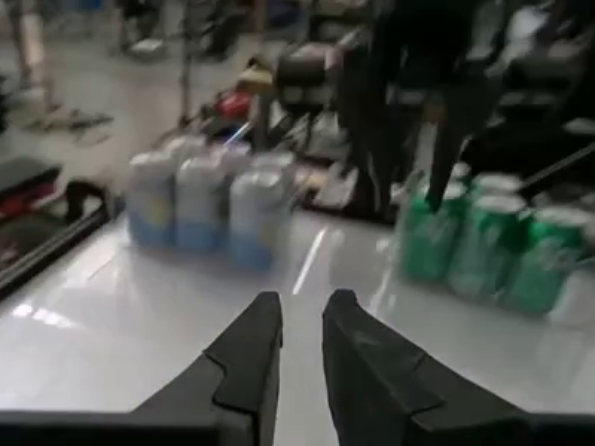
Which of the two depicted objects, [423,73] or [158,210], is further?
[158,210]

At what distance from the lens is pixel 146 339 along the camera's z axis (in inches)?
19.61

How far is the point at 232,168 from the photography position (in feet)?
2.031

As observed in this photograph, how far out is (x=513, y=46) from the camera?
0.965 feet

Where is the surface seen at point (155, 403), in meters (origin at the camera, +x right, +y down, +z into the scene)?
(-0.018, 0.023, 0.059)

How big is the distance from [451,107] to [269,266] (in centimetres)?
37.2

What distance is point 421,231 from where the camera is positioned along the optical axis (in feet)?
1.986

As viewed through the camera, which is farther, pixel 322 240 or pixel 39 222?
pixel 39 222

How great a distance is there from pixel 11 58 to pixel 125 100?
1175mm

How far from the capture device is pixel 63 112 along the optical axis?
3989 mm

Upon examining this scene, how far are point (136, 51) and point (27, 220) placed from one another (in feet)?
12.165

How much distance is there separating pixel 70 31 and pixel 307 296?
5635 mm

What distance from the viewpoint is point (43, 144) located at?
11.095ft

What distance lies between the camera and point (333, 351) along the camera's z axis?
0.092m

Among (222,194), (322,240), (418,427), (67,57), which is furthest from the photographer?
(67,57)

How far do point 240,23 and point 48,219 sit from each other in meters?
3.338

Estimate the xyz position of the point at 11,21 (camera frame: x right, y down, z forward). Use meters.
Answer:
(-2.566, -1.807, 4.131)

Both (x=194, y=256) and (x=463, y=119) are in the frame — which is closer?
(x=463, y=119)

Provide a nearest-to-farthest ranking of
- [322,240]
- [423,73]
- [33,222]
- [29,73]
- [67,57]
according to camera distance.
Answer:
[423,73] < [322,240] < [33,222] < [29,73] < [67,57]

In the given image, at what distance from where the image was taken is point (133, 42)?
519.3 centimetres

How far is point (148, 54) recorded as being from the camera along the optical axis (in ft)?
17.403

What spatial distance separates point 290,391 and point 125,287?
0.249 metres

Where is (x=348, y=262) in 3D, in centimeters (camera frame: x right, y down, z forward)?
(6.9, 5.5, 67.4)
